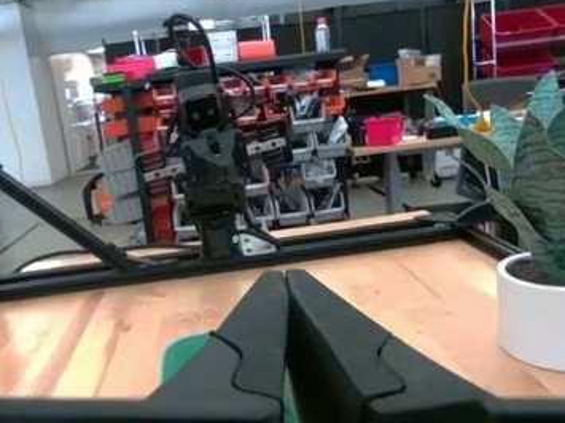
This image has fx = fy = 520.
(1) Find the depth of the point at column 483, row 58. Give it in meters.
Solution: 3.729 m
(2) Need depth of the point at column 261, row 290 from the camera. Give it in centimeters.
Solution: 9.4 cm
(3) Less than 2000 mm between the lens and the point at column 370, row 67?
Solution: no
